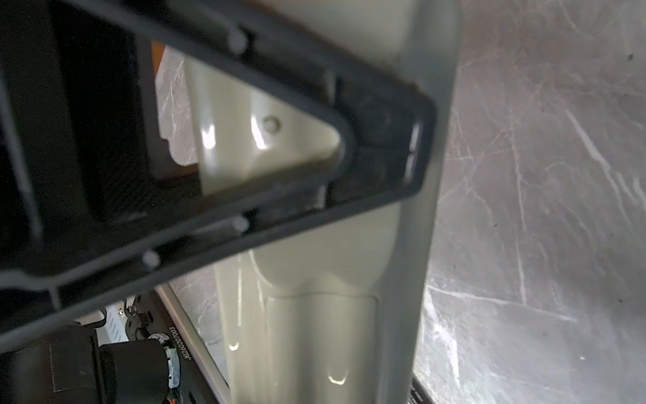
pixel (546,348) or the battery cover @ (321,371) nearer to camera battery cover @ (321,371)
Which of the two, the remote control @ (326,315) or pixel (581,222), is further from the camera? pixel (581,222)
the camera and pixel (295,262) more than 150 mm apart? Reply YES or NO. NO
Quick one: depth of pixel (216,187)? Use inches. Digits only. 2.7
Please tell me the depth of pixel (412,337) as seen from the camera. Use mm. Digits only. 86
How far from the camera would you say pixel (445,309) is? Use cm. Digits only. 20.0
